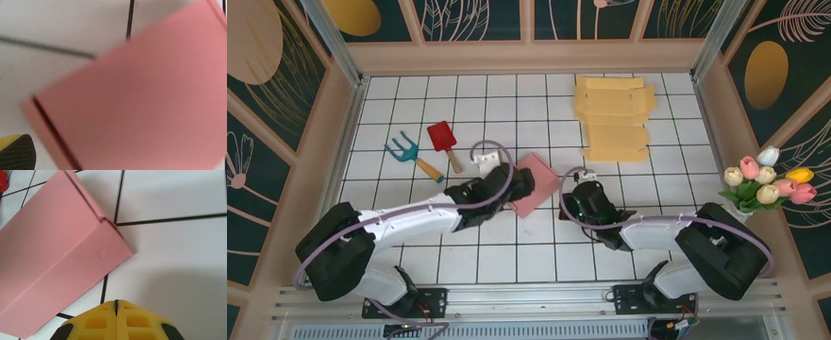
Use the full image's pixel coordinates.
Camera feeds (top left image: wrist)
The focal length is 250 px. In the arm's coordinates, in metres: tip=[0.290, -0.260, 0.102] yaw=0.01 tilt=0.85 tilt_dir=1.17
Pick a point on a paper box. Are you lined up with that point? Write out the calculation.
Paper box: at (150, 104)
Where the gripper would land if lowered straight down: (111, 142)
Error right in the picture ~ 0.024 m
Error up in the picture ~ 0.023 m
Picture right, in the arm's axes = (cos(yaw), sin(yaw)) = (cos(0.01), sin(0.01)) = (1.000, 0.010)
Picture up, in the arm's axes = (-sin(yaw), cos(yaw)) = (-0.010, 1.000)
Move = error right * picture right + error up * picture up = 0.024 * (1.000, 0.010) + 0.023 * (-0.010, 1.000) = (0.024, 0.023) m
Goal = tip + move = (0.290, -0.260) + (0.024, 0.023) = (0.314, -0.237) m
Length of the move = sqrt(0.024**2 + 0.023**2) = 0.033 m
Lined up (within 0.02 m)? 0.033 >= 0.02, so no
